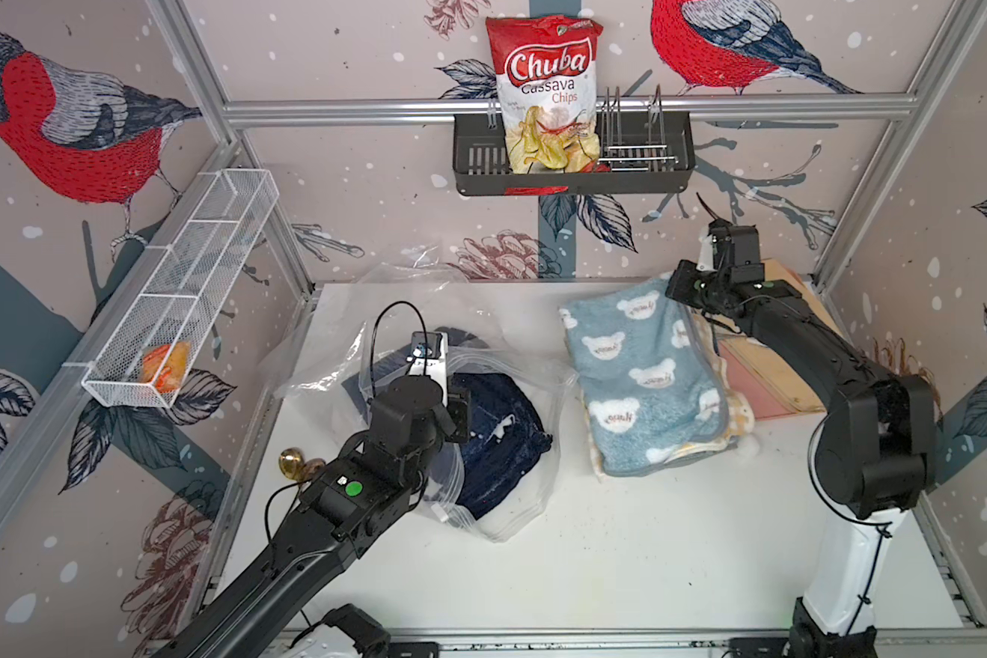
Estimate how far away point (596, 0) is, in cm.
85.8
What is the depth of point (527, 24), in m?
0.831
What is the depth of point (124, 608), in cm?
74.0
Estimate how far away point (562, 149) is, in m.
0.892
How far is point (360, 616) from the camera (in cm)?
68.4
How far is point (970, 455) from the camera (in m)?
0.871
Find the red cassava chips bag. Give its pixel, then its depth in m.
(544, 64), 0.831 m
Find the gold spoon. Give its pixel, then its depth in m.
(287, 460), 0.942 m
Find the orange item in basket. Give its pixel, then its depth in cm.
(165, 367), 67.3 cm
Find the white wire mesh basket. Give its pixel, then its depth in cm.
(151, 342), 73.2 cm
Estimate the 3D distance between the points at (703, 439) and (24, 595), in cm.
87.1
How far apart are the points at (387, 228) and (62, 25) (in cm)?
59.4
